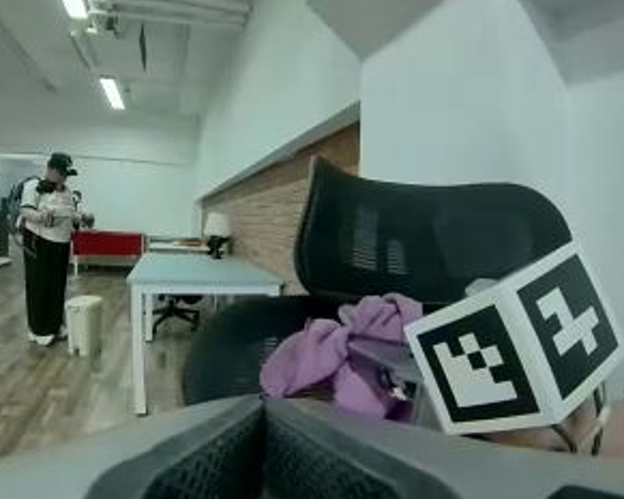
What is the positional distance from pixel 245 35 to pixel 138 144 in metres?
3.083

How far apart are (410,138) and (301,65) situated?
941mm

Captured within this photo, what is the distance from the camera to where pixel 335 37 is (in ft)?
3.441

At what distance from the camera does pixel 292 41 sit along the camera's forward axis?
1.424 metres

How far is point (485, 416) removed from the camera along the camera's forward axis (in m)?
0.142

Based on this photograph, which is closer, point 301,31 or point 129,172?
point 301,31

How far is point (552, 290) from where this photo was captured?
0.125 m

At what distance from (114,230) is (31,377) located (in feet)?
11.491

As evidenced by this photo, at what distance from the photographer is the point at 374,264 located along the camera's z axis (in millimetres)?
320

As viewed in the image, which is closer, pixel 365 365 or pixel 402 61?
pixel 365 365

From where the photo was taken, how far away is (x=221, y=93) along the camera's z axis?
10.533 ft

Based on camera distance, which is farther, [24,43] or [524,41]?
[24,43]

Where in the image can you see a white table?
(198,275)

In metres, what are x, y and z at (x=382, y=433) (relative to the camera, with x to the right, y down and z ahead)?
(0.021, 0.051, 0.084)

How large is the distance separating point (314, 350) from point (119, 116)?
555.1 cm

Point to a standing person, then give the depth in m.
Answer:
(46, 243), 1.914 m

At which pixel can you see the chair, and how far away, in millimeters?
(432, 234), 365 millimeters

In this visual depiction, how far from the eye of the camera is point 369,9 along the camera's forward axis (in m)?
0.630

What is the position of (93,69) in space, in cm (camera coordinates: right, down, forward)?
(-252.2, -216.9, 296.0)

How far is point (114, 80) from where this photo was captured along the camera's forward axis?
343.5 centimetres
